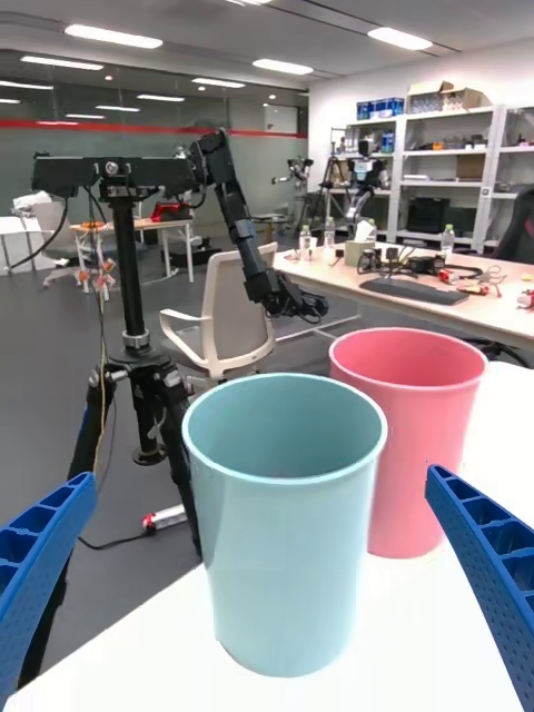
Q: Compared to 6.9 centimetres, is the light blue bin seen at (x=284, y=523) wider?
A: yes
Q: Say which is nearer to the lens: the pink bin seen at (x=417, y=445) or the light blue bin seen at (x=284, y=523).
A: light blue bin
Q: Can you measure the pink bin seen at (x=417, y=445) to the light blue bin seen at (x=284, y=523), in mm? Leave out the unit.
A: 186
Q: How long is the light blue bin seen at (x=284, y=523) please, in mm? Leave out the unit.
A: 268
